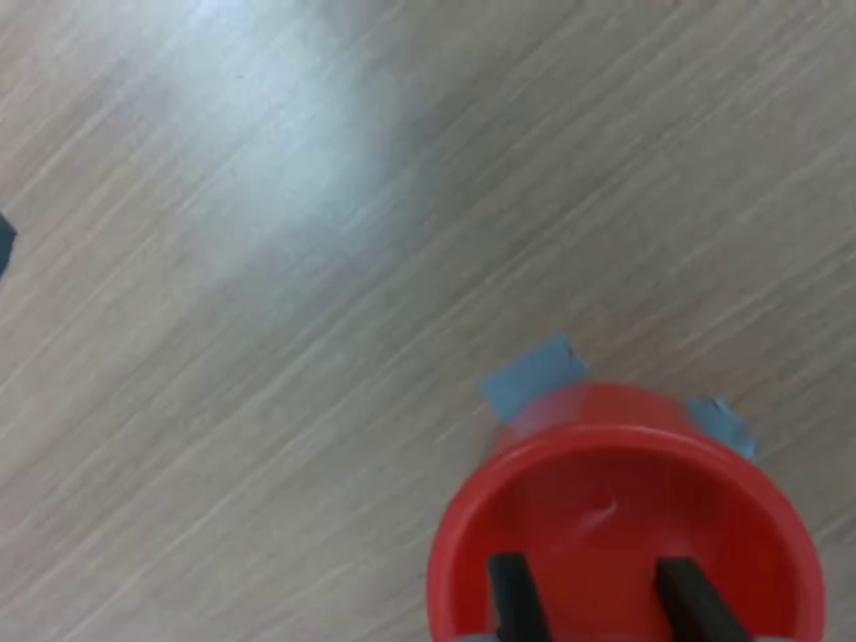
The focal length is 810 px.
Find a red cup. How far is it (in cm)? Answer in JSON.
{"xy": [602, 482], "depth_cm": 26.9}
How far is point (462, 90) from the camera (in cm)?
25.8
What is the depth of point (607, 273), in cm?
26.1
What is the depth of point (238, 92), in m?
0.269
